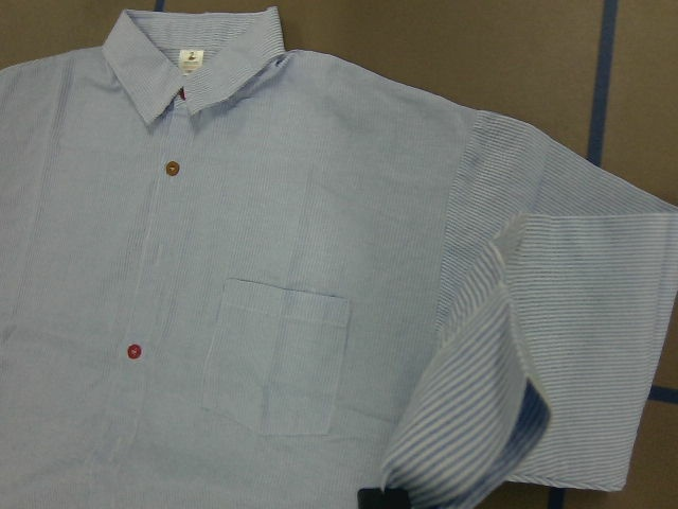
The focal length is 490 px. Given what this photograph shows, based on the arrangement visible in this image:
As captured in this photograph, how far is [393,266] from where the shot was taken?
0.372m

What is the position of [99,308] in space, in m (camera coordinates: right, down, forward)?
(-0.222, 0.051, 0.450)

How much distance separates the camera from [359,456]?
0.374m

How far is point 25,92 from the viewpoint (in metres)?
0.508

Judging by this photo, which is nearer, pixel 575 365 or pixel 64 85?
pixel 575 365

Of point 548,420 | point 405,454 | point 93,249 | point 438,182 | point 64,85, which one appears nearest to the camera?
point 405,454

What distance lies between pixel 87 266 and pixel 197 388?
0.161m

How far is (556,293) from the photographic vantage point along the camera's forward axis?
1.137 ft

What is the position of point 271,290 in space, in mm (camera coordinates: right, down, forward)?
(-57, 31, 407)

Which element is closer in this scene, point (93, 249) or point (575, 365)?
point (575, 365)

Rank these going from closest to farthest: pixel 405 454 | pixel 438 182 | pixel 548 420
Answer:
1. pixel 405 454
2. pixel 548 420
3. pixel 438 182

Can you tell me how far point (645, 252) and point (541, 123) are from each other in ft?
0.392

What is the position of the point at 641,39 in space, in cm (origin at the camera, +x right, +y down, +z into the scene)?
(22.4, -15.8, 36.2)

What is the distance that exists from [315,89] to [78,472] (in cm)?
39.8

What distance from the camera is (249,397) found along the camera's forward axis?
401mm

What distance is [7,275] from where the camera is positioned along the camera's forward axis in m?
0.482

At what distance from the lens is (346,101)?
0.412m

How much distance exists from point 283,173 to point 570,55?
0.244 m

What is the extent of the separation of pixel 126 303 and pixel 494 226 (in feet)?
1.066

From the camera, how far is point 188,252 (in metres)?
0.434

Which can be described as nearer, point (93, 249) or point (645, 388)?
point (645, 388)

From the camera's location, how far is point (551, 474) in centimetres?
33.1

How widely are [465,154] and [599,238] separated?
0.374 ft
